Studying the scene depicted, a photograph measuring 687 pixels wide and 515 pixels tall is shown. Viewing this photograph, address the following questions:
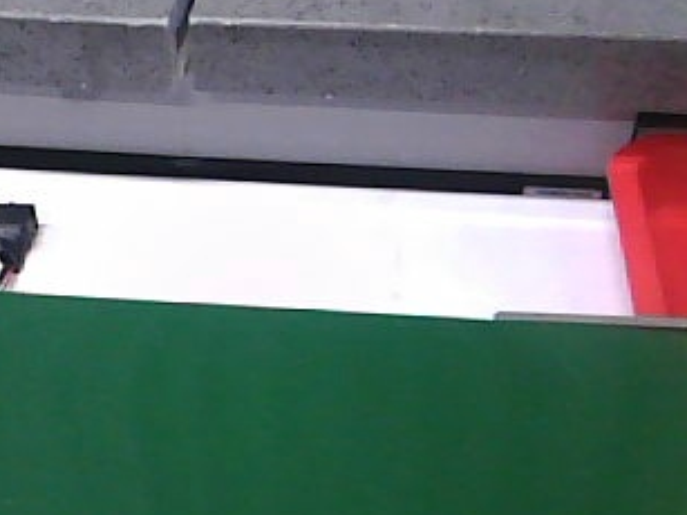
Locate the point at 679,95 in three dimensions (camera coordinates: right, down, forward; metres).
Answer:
(0.152, -0.073, 0.535)

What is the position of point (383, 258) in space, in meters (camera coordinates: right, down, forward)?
(0.019, 0.001, 0.544)

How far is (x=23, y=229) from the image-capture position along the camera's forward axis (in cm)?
53.6

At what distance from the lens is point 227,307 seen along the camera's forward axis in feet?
1.34

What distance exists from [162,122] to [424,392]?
0.26 m

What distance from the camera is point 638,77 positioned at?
0.53 meters

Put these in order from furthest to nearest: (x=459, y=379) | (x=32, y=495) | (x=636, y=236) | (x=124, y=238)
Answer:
(x=124, y=238) > (x=636, y=236) > (x=459, y=379) > (x=32, y=495)

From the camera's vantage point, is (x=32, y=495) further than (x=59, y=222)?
No

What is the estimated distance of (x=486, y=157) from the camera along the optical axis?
0.58 metres

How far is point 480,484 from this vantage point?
350mm

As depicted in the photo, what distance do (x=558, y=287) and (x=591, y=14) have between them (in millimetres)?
125

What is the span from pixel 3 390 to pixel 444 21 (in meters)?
0.27

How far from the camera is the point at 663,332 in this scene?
1.330ft

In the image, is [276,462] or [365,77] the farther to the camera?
[365,77]

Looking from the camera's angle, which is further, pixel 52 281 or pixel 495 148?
pixel 495 148

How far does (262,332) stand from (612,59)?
22.7 cm

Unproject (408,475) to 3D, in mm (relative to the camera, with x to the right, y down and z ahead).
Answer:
(21, 69, 351)

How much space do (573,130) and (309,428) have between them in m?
0.26

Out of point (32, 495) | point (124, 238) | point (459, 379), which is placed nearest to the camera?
point (32, 495)

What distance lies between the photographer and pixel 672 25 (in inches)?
20.75

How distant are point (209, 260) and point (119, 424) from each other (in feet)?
0.61

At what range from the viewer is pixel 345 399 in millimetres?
376

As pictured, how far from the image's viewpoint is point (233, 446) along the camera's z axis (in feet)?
1.17
